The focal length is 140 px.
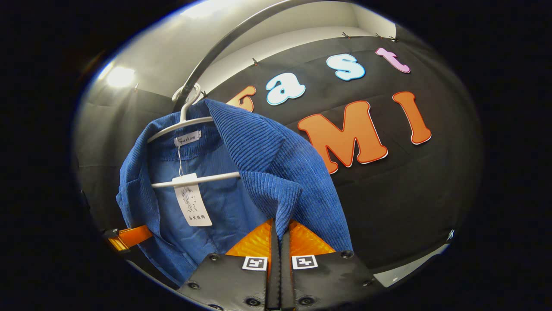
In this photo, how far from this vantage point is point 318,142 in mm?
644

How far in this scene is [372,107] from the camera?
20.60 inches

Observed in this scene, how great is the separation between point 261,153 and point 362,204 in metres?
0.673

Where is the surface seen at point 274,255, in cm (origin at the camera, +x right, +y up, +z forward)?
(-0.2, -7.3, 7.1)

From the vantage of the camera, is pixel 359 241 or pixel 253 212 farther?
pixel 359 241

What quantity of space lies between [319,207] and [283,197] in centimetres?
4.7

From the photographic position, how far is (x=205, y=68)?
0.515 ft

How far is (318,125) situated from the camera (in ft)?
2.091

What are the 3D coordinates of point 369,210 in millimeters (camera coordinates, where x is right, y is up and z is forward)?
(476, -300, 548)

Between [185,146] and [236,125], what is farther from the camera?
[185,146]

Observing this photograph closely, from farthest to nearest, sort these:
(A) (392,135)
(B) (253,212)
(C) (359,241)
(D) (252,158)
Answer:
1. (C) (359,241)
2. (A) (392,135)
3. (B) (253,212)
4. (D) (252,158)

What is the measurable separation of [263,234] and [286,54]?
3.501ft

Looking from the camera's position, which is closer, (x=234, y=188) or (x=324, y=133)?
(x=234, y=188)

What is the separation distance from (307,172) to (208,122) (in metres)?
0.157

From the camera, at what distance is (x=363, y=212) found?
0.563 meters

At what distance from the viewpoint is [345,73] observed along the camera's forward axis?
549 mm

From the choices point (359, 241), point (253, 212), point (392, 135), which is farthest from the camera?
point (359, 241)

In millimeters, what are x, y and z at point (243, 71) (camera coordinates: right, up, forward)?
(-259, 745, 832)

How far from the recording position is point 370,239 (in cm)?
52.9

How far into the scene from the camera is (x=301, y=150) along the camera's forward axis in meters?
0.160

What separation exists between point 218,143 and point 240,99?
2.582 feet

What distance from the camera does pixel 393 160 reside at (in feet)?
1.627

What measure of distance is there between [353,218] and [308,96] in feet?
2.538
